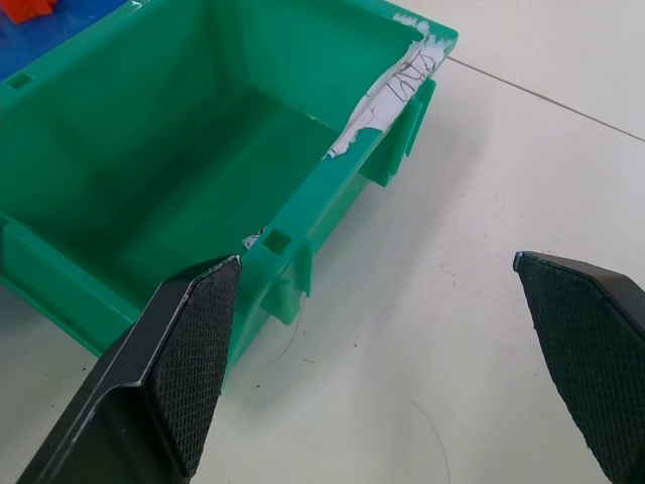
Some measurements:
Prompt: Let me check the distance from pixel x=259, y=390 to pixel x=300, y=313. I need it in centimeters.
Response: 3.9 cm.

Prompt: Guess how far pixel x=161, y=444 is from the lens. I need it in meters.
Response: 0.061 m.

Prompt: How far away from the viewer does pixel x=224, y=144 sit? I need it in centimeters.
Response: 23.0 cm.

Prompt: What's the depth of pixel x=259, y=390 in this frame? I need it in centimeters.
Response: 16.9 cm.

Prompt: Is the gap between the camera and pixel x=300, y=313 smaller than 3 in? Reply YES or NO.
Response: NO.

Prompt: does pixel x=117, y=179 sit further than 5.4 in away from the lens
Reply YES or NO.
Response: YES.

